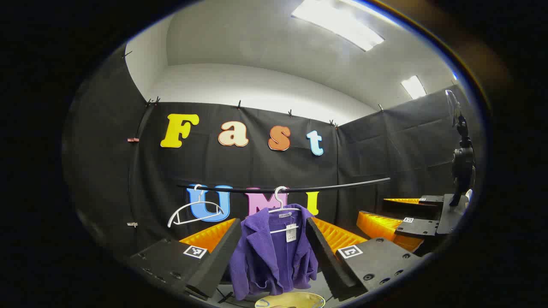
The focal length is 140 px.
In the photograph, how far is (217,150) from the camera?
36.58 inches

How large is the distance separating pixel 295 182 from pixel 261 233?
72.3 cm

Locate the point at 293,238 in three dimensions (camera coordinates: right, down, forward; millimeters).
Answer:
(77, 362, 441)

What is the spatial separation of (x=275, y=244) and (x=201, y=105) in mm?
1214

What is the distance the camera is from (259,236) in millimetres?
356

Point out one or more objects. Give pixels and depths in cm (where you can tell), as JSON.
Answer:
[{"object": "black rail", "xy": [334, 187], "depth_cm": 41.9}, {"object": "purple corduroy jacket", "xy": [269, 256], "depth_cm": 34.1}, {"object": "empty white hanger", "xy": [195, 211]}, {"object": "laundry hamper", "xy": [290, 300]}]

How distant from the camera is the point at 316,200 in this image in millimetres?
1051

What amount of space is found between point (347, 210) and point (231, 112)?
1383mm

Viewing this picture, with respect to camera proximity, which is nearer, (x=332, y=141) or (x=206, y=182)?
(x=206, y=182)

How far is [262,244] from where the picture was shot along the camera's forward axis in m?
0.342

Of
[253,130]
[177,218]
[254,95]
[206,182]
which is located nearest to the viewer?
[177,218]

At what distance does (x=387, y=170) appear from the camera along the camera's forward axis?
0.747m

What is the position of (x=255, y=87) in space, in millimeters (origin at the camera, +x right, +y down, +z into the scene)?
(-225, -971, 1507)

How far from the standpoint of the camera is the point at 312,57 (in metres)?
1.405

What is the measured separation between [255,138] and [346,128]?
0.837 m

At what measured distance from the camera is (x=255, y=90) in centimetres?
149.3

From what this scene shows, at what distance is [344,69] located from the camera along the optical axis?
146.1 centimetres

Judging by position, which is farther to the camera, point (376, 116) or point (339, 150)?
point (339, 150)
